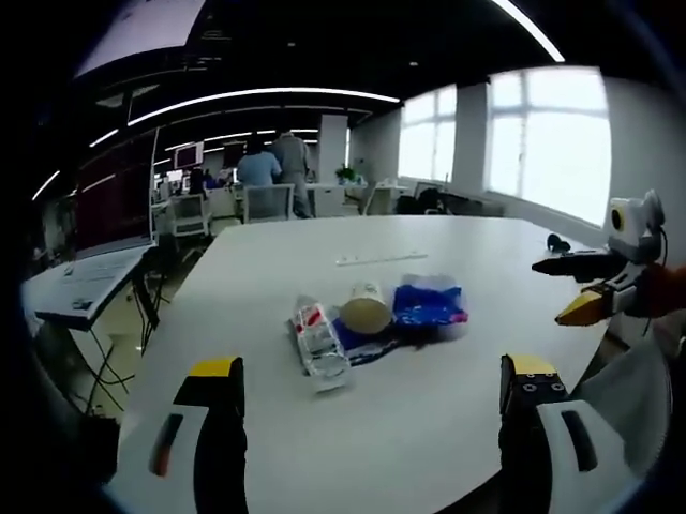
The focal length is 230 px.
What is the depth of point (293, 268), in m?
0.589
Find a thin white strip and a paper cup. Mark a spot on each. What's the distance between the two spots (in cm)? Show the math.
Thin white strip: pixel (265, 90), depth: about 285.3 cm
Paper cup: pixel (366, 315), depth: about 33.5 cm
Difference in the image plane: about 364.0 cm
Depth difference = 285.3 - 33.5 = 251.8 cm
Straight-line distance = sqrt(difference in the image plane^2 + depth difference^2) = sqrt(364.0^2 + 251.8^2) = 442.6 cm
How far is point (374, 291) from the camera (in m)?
0.364
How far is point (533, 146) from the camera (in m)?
1.841
